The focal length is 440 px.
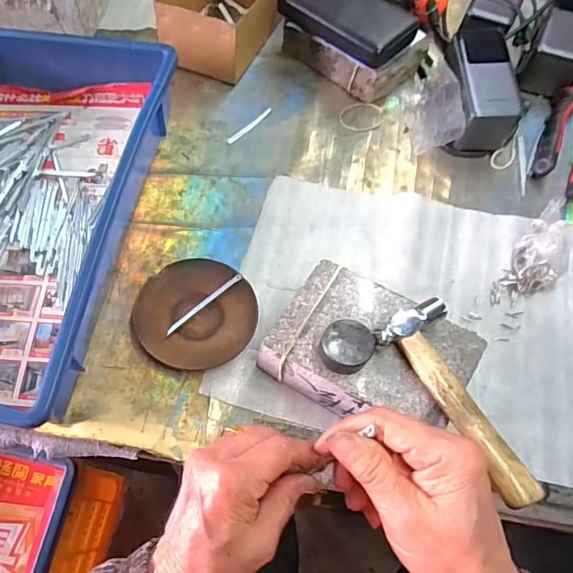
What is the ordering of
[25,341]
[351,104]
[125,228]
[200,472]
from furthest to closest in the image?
[351,104] > [125,228] > [25,341] > [200,472]

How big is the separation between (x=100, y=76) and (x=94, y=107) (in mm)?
36

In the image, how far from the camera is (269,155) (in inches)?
21.47

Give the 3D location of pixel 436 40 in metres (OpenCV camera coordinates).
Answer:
(0.175, -0.300, 0.643)

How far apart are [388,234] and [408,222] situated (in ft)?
0.077

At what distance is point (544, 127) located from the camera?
59.6 cm

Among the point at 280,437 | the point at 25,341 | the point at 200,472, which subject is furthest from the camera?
the point at 25,341

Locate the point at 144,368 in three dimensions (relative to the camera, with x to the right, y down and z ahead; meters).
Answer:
(-0.137, 0.079, 0.397)

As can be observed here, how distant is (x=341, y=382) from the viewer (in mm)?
351

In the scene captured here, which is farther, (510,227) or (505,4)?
(505,4)

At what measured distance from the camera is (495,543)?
0.741ft

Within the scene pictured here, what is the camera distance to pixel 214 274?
0.443 m

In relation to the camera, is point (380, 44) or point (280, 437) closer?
point (280, 437)

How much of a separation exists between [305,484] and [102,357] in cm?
23.2

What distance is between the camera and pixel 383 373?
14.08 inches

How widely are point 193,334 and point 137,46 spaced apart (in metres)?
0.330

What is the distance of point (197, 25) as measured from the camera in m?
0.539

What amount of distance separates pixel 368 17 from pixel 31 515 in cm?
75.7

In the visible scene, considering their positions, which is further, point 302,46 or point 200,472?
point 302,46

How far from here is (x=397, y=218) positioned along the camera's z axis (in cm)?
50.2

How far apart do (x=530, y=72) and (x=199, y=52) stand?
1.285 ft

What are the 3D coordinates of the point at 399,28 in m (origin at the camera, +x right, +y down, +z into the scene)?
(0.114, -0.277, 0.560)

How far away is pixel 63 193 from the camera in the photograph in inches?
18.58
